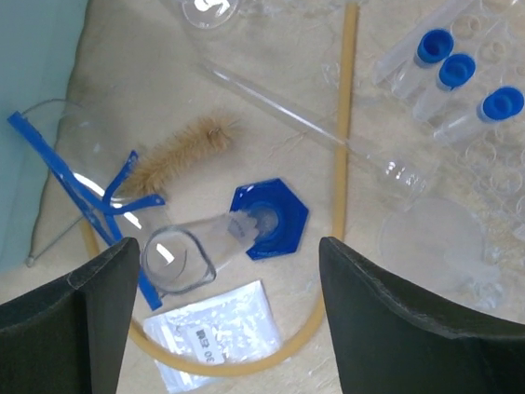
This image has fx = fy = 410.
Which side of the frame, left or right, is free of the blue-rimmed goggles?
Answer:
Right.
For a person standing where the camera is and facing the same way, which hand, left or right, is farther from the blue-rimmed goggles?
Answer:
Right.
